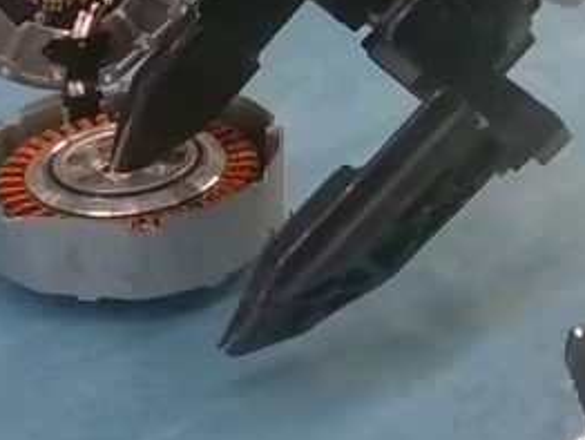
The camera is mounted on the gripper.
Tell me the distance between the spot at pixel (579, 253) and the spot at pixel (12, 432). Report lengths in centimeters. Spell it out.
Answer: Seventeen centimetres
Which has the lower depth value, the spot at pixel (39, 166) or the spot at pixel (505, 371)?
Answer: The spot at pixel (505, 371)
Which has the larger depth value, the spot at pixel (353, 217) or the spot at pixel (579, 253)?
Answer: The spot at pixel (579, 253)
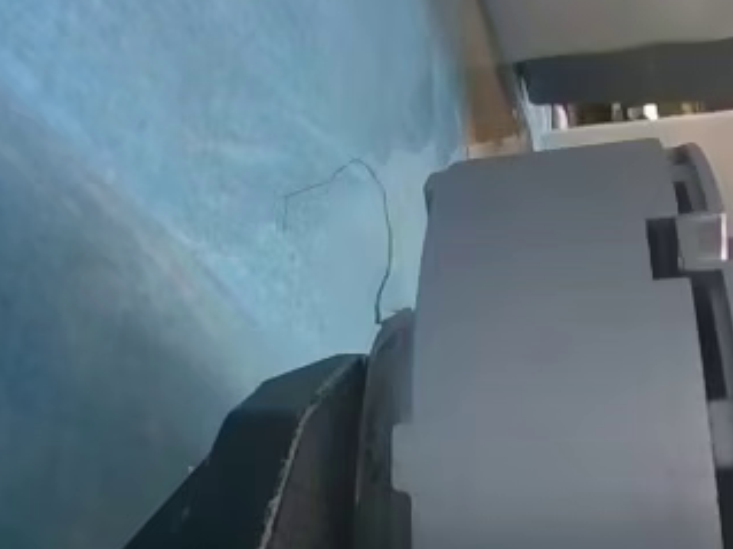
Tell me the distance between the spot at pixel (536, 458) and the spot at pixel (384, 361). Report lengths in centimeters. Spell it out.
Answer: Three centimetres
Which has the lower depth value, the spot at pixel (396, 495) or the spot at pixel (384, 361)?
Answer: The spot at pixel (396, 495)
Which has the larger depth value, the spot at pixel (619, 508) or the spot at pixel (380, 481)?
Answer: The spot at pixel (380, 481)
